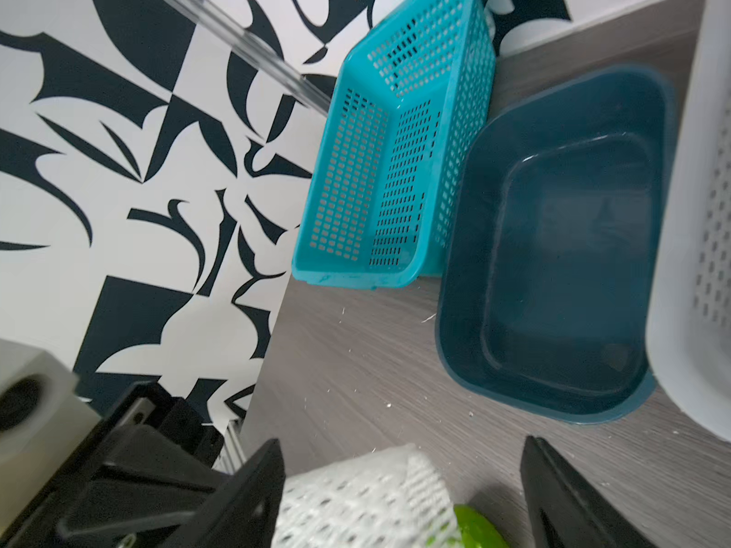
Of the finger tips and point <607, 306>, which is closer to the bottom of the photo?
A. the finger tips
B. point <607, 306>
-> A
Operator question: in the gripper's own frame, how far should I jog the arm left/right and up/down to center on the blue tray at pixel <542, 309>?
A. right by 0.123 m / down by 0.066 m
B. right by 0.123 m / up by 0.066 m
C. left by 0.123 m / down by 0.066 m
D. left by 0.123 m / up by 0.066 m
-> A
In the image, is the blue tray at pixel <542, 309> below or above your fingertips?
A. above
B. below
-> A
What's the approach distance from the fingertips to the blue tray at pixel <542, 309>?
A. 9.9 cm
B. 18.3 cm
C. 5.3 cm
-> B
